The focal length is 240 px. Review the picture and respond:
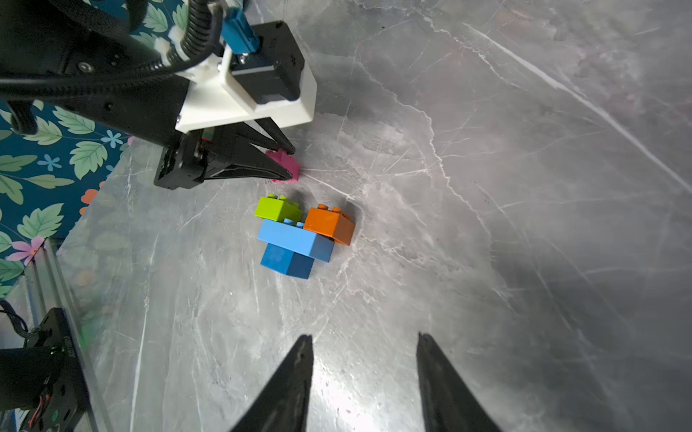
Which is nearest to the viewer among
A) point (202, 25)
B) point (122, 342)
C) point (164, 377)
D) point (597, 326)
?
point (202, 25)

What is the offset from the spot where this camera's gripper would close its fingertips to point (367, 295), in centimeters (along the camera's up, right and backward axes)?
(-1.4, 0.8, -10.4)

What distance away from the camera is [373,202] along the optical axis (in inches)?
8.90

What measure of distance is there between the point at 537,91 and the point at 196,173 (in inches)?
10.71

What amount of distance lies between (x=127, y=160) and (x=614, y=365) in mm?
704

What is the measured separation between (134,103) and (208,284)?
19.3 cm

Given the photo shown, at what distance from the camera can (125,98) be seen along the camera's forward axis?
5.59 inches

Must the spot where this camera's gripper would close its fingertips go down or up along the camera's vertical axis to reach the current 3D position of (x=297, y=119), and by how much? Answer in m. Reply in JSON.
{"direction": "up", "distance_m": 0.105}

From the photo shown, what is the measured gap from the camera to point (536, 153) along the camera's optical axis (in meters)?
0.18

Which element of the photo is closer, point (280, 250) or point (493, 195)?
point (493, 195)

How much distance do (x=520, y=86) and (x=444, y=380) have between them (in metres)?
0.23

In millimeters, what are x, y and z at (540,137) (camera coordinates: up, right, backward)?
(52, 141, -187)

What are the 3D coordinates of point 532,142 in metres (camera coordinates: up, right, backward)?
(0.049, 0.135, -0.188)

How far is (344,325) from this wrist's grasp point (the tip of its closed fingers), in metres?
0.11

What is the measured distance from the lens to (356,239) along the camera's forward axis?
220mm

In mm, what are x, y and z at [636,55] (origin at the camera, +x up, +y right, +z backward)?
(107, 207, -179)

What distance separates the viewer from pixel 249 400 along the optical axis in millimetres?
208

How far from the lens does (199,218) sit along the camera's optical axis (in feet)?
1.06

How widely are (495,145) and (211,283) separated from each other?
0.32 meters

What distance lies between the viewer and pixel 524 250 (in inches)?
6.55

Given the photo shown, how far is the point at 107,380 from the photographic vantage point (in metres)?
0.29

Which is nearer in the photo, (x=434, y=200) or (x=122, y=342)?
(x=434, y=200)

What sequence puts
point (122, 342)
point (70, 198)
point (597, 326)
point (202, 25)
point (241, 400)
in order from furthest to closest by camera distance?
1. point (70, 198)
2. point (122, 342)
3. point (241, 400)
4. point (597, 326)
5. point (202, 25)

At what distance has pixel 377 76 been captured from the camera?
10.99 inches

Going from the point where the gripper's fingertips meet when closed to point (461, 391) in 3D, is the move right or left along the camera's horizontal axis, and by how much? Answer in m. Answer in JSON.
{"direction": "right", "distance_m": 0.028}

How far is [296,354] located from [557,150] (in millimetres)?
213

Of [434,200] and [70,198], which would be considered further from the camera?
[70,198]
